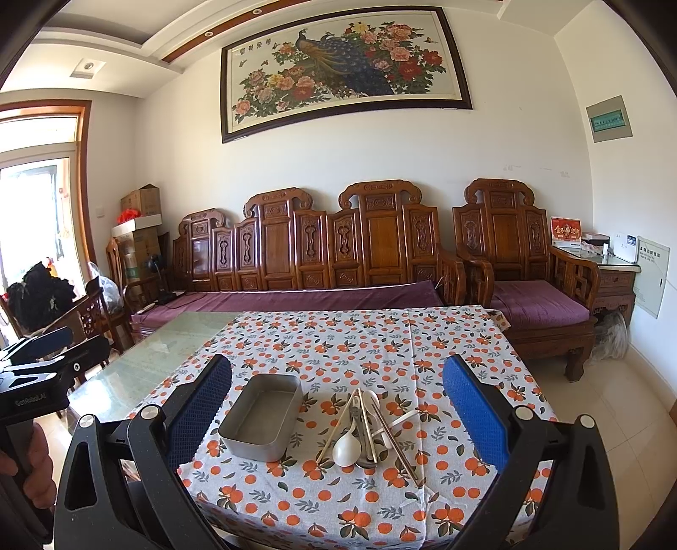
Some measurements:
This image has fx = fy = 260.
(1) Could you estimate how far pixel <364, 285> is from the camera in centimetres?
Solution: 162
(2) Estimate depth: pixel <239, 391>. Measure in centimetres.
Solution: 58
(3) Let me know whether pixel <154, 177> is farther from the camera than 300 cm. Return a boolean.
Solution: false
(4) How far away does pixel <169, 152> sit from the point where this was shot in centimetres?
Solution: 178
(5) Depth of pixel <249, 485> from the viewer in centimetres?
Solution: 32
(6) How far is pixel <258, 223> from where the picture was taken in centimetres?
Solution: 175
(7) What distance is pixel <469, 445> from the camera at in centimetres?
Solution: 36
